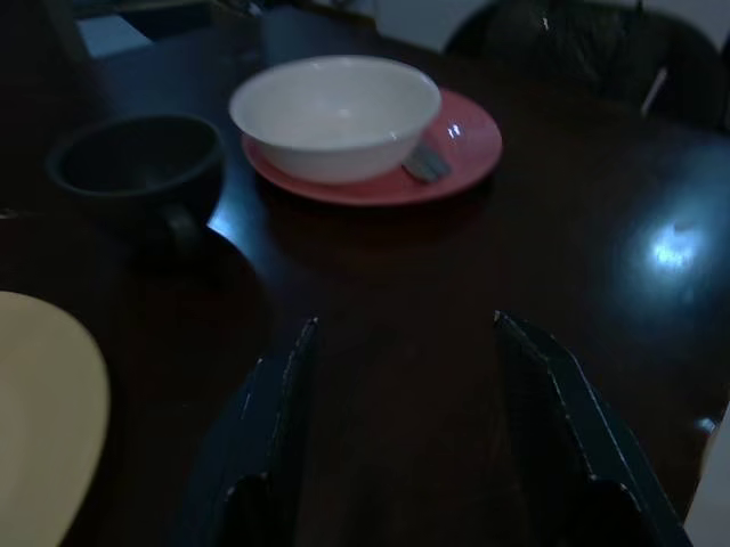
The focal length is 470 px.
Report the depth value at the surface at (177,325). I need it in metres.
0.279 metres.
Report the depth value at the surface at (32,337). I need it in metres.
0.253 metres.
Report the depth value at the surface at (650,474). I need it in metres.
0.065 metres.
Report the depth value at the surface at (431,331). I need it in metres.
0.281 metres.
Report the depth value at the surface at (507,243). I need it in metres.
0.340 metres.
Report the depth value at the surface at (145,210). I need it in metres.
0.267 metres.
